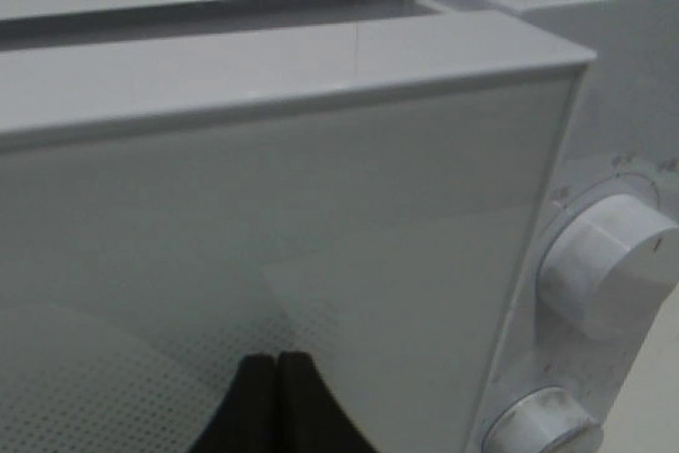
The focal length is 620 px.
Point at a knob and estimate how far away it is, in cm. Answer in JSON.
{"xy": [608, 274], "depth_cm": 17.9}
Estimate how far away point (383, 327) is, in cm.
14.1
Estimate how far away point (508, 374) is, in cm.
21.6
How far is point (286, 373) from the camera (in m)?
0.11
